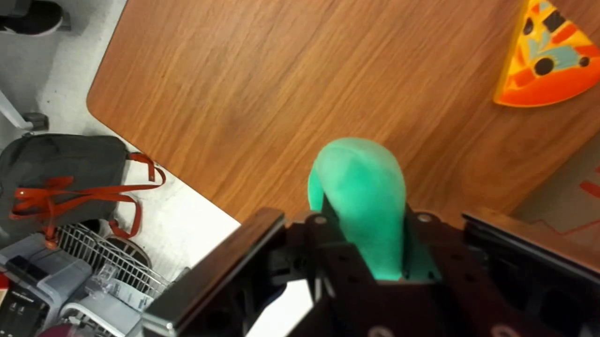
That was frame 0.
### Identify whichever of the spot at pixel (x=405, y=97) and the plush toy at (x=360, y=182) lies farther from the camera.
spot at pixel (x=405, y=97)

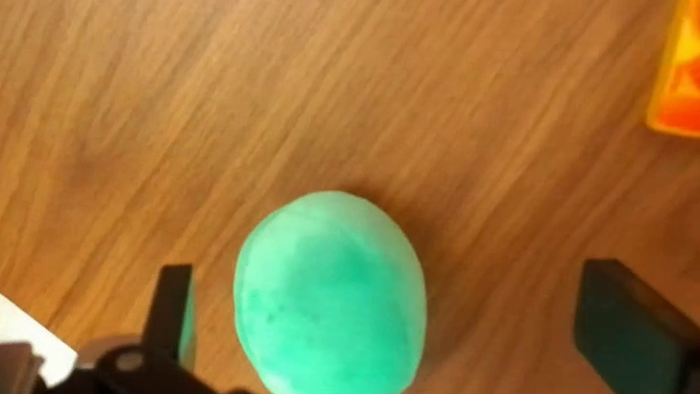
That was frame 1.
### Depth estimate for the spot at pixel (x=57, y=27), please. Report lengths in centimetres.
25.6

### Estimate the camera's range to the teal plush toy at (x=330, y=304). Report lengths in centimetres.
21.1

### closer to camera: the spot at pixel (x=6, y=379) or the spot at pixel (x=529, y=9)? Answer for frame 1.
spot at pixel (x=6, y=379)

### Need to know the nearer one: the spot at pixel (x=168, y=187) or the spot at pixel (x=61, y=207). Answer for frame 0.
spot at pixel (x=61, y=207)

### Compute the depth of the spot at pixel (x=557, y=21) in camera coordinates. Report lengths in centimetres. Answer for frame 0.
21.5

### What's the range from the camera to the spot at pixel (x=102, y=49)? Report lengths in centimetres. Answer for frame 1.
25.5

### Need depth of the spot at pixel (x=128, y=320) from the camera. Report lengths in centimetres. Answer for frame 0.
108.3

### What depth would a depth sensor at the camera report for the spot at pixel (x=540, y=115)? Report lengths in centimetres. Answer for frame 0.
24.4

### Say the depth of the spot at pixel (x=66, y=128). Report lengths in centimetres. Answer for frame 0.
112.8

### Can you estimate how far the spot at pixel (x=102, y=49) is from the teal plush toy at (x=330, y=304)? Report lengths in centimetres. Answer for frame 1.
13.1

